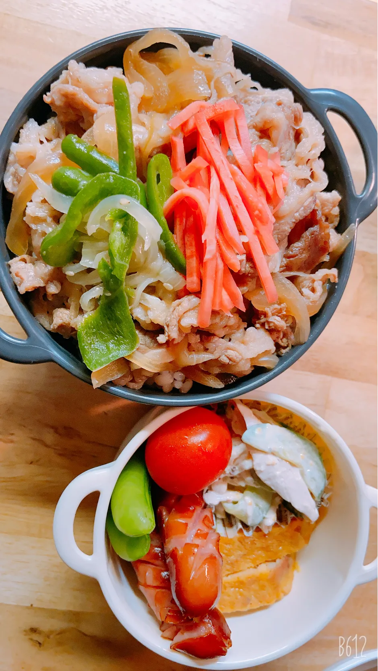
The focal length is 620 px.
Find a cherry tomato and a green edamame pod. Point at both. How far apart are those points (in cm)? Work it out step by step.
Cherry tomato: pixel (189, 451), depth ≈ 22.2 cm
Green edamame pod: pixel (133, 499), depth ≈ 22.1 cm
Offset across the image ≈ 2.6 cm
Depth offset = 22.2 - 22.1 = 0.1 cm
Distance = √(offset across the image² + depth offset²) = √(2.6² + 0.1²) = 2.6 cm
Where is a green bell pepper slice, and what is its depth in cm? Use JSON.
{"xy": [113, 303], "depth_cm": 19.3}
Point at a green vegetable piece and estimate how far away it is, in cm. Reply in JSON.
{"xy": [156, 206], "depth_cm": 19.3}
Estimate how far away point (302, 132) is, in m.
0.215
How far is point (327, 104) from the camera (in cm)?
22.1
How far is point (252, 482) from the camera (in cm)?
24.9
